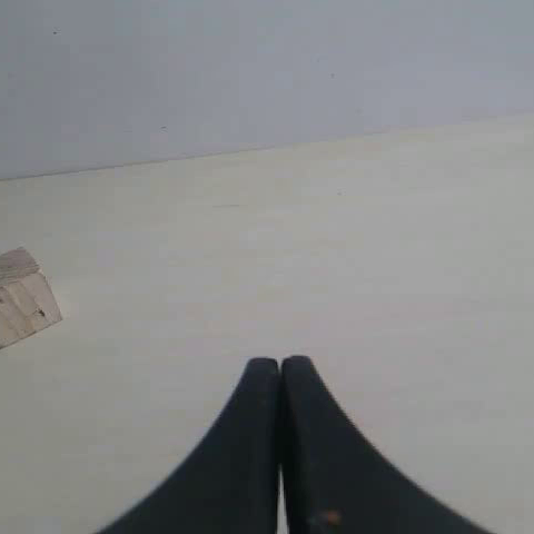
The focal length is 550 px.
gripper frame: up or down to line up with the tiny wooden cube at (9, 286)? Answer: down
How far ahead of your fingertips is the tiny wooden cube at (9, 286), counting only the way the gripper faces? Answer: approximately 26.9 cm
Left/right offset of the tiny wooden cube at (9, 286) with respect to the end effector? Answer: left by 19.0 cm
